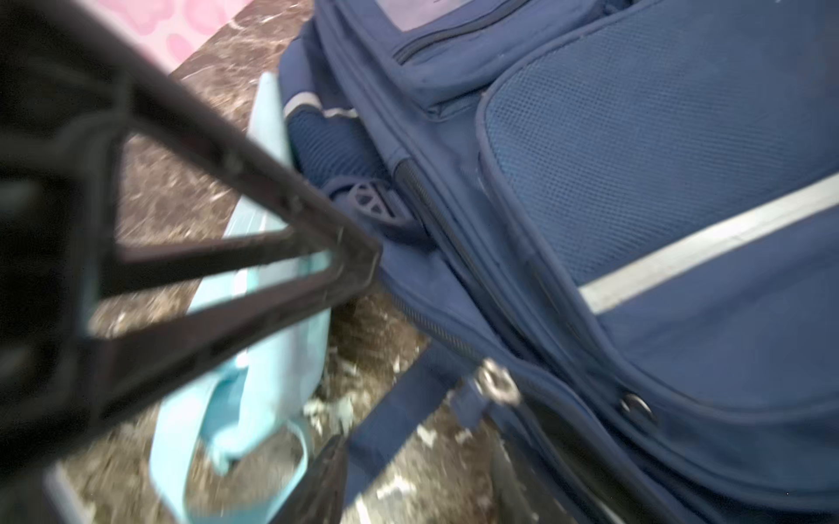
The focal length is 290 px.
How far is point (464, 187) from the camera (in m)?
0.14
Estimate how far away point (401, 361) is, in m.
0.17
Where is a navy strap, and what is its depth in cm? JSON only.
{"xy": [415, 397], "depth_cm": 16.2}
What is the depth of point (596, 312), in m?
0.10
